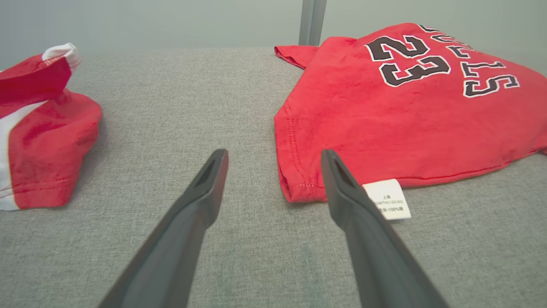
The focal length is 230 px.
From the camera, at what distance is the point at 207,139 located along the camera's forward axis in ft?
0.66

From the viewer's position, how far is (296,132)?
195 millimetres

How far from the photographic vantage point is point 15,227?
142 millimetres

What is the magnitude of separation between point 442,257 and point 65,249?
0.771 ft

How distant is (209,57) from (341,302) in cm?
32.1

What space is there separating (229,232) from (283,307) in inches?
2.05

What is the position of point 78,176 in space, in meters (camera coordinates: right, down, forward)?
(-0.147, 0.017, 0.170)

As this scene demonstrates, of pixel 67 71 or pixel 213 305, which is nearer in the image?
pixel 213 305

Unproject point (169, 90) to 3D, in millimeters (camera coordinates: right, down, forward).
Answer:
(-114, -71, 251)

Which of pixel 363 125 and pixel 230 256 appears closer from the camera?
pixel 230 256

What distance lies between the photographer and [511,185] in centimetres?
18.7

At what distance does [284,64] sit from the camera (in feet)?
1.02

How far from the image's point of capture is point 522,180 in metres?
0.19

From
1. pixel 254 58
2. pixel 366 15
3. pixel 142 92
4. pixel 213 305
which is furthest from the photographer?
pixel 366 15

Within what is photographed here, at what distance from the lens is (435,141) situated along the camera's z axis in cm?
20.4

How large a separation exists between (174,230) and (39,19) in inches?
28.28

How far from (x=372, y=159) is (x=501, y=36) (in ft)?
3.08

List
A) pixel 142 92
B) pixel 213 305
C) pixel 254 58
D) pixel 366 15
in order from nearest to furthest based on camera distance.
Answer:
pixel 213 305 → pixel 142 92 → pixel 254 58 → pixel 366 15

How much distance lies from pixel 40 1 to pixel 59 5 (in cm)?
3.7

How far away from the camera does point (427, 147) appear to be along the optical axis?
19.9 centimetres

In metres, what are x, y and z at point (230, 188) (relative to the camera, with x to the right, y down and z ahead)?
(-0.031, 0.025, 0.171)

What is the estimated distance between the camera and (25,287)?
0.12 meters
